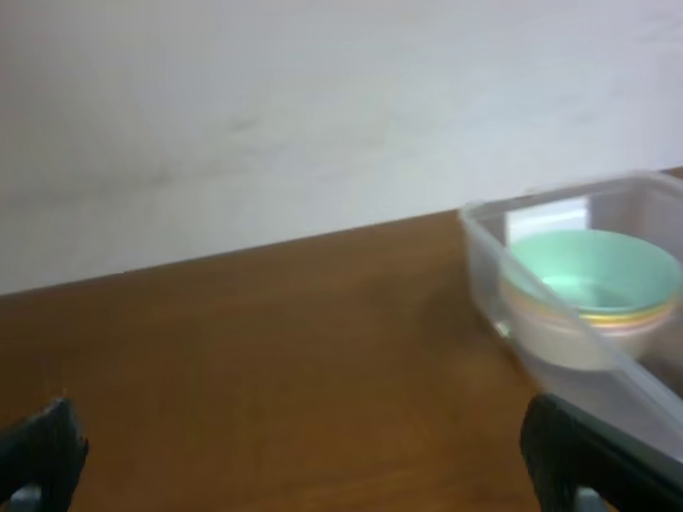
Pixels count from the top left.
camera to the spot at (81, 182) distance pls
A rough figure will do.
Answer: 58 centimeters
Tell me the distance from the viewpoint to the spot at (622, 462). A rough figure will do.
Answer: 7 centimeters
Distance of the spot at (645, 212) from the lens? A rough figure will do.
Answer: 45 centimeters
